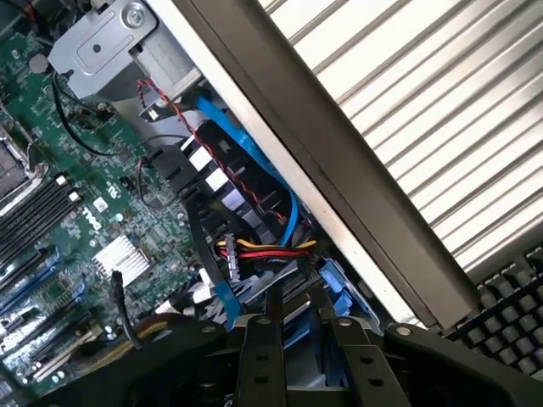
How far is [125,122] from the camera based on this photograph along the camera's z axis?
13.47 inches

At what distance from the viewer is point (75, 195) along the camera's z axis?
1.088ft

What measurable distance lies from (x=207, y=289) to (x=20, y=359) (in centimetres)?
26.1

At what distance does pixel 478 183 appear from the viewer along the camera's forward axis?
35.2 cm

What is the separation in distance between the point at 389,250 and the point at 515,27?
1.013ft

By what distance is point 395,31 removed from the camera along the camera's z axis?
0.339 m

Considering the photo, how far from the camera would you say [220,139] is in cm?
25.3

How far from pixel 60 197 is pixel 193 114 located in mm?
199

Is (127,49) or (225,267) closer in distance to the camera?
(225,267)

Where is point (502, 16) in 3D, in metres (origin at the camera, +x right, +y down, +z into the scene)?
(0.232, -0.191, 0.331)

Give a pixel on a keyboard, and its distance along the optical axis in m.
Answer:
(509,318), 0.321 m

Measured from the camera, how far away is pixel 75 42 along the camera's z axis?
252 mm

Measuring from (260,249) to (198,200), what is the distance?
0.117 meters

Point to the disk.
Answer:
(332, 284)

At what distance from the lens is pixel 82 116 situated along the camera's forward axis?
1.118 feet

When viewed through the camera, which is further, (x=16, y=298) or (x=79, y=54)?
(x=16, y=298)

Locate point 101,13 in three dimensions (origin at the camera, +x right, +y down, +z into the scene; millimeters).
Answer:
(-128, -146, 248)

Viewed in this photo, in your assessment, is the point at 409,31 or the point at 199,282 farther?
the point at 409,31

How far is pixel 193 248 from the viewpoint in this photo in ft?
1.150
